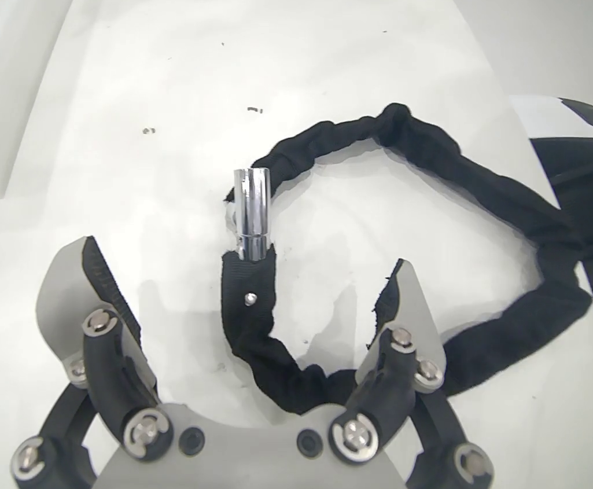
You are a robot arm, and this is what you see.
Please tell me the depth of the surface at x=224, y=297 as seen from the camera. Use centimeters. Format: JSON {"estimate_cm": 14.1}
Compute the depth difference, the surface at x=365, y=71 minus the surface at x=440, y=171. Use centimeters. Format: JSON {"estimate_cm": 3.7}
For the log: distance between the surface at x=507, y=202 and the surface at x=30, y=243 in centimeters? Format: JSON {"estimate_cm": 30.4}
From where this photo was taken, how far away is the surface at x=30, y=243 in centimeters? Format: JSON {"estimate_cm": 15.1}
Estimate how far from the lens the surface at x=507, y=202 is. Use centimeters. Format: JSON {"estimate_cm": 18.5}
I'd like the distance from the camera to the surface at x=490, y=217. Use centimeters. Format: JSON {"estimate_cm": 20.0}
